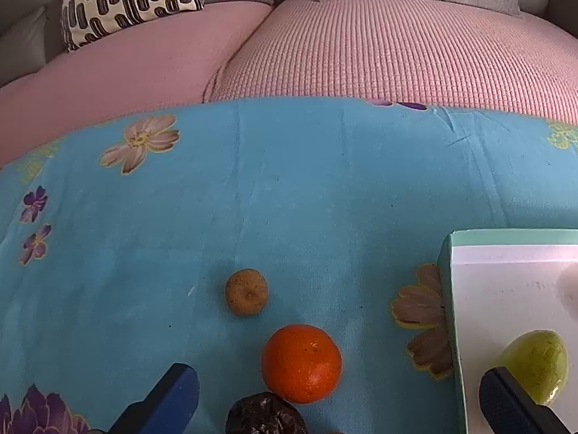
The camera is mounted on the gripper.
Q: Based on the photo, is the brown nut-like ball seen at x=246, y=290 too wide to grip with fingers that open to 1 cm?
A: yes
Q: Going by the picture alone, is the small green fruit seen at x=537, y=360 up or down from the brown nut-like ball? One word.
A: down
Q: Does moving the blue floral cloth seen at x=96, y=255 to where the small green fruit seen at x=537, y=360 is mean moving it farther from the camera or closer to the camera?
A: closer
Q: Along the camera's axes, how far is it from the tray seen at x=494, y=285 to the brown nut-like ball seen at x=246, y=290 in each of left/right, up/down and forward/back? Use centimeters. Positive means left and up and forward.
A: (14.6, -0.1, -1.3)
